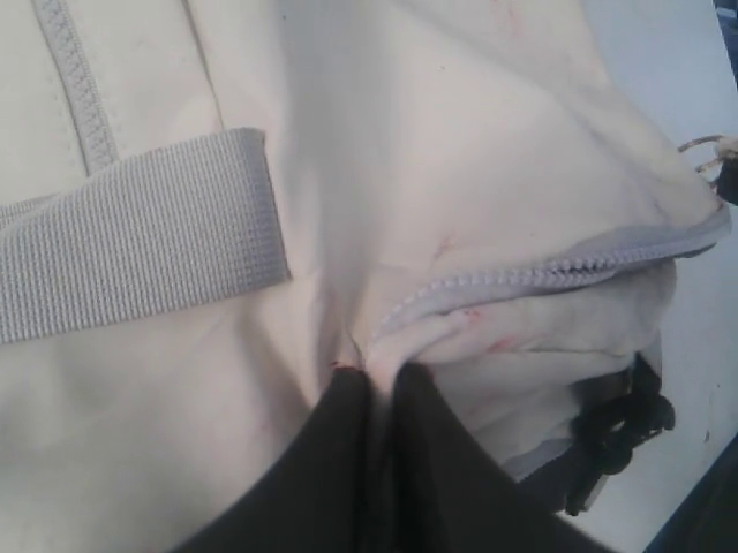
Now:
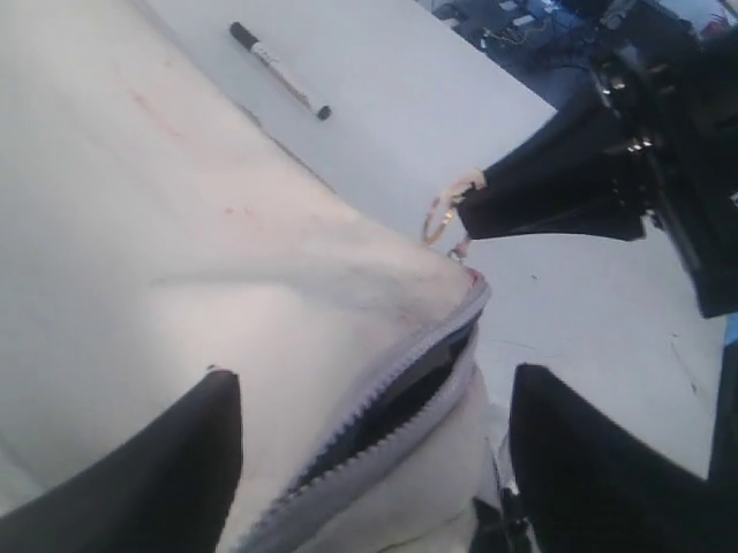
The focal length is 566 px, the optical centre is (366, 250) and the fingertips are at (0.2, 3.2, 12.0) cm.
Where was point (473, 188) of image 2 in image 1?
[737, 157]
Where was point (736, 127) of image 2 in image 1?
out of view
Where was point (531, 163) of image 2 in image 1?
out of view
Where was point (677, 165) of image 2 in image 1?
out of view
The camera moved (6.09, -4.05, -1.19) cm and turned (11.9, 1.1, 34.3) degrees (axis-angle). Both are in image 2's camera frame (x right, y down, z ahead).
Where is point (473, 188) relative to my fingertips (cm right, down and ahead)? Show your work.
In image 1: (737, 157)
Lens distortion: small
Corrected for the turn = (737, 157) rotated by (-11.9, -1.1, -34.3) degrees = (628, 91)
Shift in x = 628 - 473 = 155 px
Pixels from centre = 628 - 366 = 262 px
Depth = (focal length · move right - pixels from centre · move ahead) / shift = (566 · 6.09 - 262 · (-1.19)) / 155 = (3446.94 - (-311.78)) / 155 = 3758.72 / 155 = 24.2 cm
Right of the camera = (x - centre x) · depth / focal length = (473 - 366) · 24.2 / 566 = 4.6 cm
Down from the camera = (y - centre y) · depth / focal length = (188 - 250) · 24.2 / 566 = -2.7 cm
From the fingertips = (right, down, depth) - fingertips = (4.6, -2.7, 24.2) - (0.2, 3.2, 12.0) = (4.4, -5.9, 12.2) cm
If I closed now, would that point be between the fingertips? no
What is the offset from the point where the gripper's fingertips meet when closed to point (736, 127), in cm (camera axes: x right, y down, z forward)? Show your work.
In image 1: out of view, so can't triangulate
Depth by eye ≈ 18.4 cm
Right of the camera = (x - centre x) · depth / focal length = (736 - 366) · 18.4 / 566 = 12.0 cm
Down from the camera = (y - centre y) · depth / focal length = (127 - 250) · 18.4 / 566 = -4.0 cm
From the fingertips = (right, down, depth) - fingertips = (12.0, -4.0, 18.4) - (0.2, 3.2, 12.0) = (11.8, -7.2, 6.4) cm
If I closed now, would that point be between the fingertips? no
